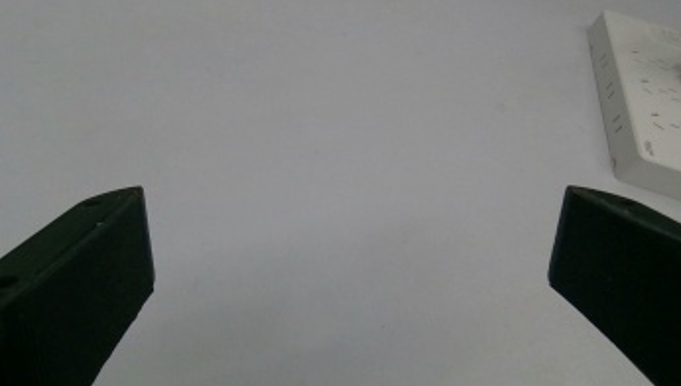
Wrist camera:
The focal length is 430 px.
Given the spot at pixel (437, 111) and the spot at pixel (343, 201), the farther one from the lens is the spot at pixel (437, 111).
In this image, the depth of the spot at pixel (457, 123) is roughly thirty-two centimetres.
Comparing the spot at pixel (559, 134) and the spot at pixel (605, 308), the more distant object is the spot at pixel (559, 134).
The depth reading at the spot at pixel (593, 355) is twenty-three centimetres.
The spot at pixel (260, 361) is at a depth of nineteen centimetres.
